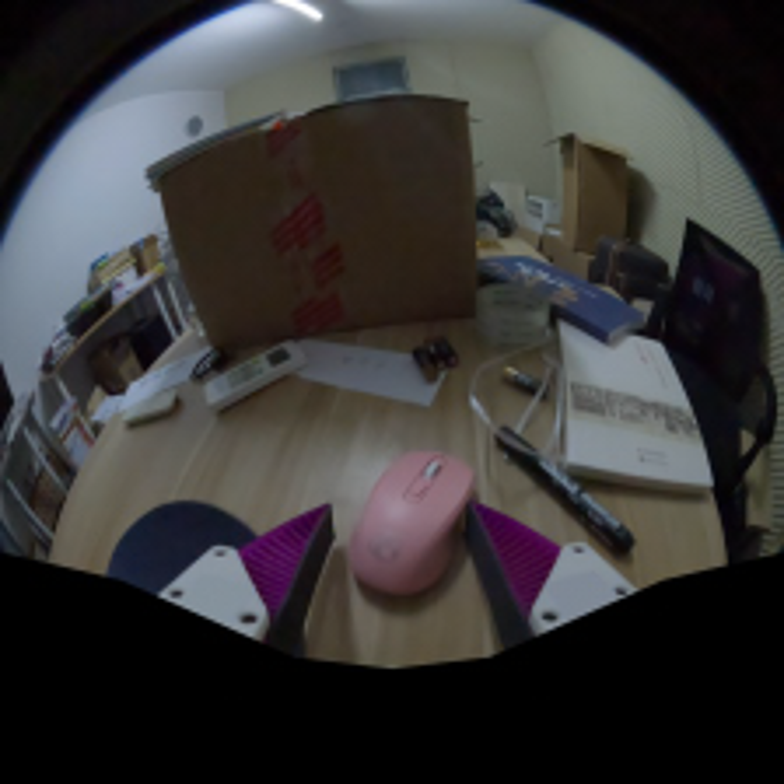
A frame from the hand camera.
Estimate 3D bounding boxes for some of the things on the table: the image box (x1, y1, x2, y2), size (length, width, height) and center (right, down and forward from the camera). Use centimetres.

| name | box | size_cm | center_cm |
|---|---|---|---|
| pink computer mouse | [346, 452, 472, 595] | [9.0, 5.3, 5.1] | [1.4, 8.4, 17.4] |
| black marker pen | [497, 427, 634, 553] | [14.3, 1.8, 1.6] | [12.7, 7.5, 18.9] |

